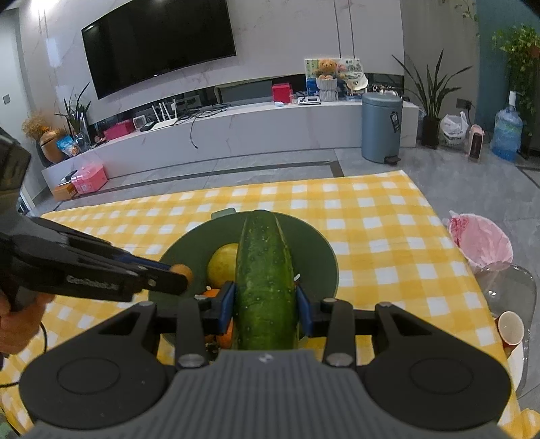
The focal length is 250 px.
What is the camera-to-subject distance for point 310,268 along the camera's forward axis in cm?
28.0

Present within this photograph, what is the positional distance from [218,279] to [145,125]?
1856 mm

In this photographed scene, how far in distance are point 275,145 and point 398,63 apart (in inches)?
44.33

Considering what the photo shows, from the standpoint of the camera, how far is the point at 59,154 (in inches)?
69.49

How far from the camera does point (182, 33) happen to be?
1258 mm

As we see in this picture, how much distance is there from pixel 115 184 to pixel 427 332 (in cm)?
212.3

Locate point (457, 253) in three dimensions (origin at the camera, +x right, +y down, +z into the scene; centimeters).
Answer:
(28.3, 3.7, 29.5)

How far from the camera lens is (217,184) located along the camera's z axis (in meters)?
1.430

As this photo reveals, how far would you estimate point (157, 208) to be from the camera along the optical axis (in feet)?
1.682

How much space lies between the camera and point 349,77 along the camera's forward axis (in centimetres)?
142.1

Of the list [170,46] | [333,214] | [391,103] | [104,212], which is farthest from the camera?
[170,46]

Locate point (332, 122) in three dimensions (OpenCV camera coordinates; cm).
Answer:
(42.2, -67.0, 147.1)

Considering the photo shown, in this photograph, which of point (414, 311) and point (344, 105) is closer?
point (414, 311)

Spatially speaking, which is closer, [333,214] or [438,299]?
[438,299]

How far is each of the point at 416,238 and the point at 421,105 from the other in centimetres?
173.1

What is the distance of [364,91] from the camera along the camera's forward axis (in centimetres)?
144.1

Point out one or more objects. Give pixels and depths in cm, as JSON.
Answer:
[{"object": "blue-grey pedal bin", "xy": [381, 127], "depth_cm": 123.5}, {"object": "long white marble bench", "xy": [236, 131], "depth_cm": 157.0}, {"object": "wall-mounted television", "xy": [158, 44], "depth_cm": 130.0}]

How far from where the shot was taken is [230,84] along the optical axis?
5.313ft
